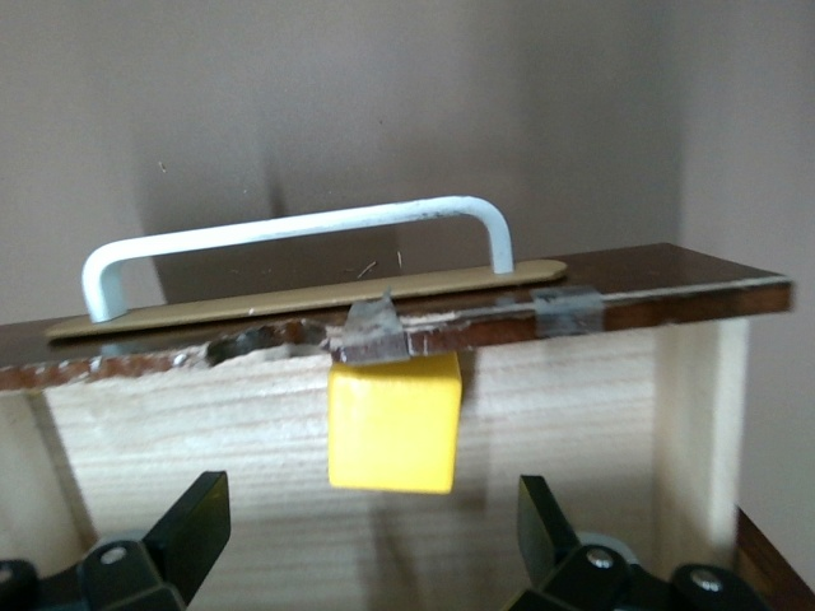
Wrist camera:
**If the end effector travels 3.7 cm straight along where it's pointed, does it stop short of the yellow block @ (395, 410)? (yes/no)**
No.

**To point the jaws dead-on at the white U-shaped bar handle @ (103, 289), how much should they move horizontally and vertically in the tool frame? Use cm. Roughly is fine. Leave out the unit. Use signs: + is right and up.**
[-11, +6]

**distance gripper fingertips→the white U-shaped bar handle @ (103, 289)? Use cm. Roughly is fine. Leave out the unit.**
13

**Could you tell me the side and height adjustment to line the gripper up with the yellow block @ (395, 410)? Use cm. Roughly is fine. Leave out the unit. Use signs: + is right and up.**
[+1, +2]

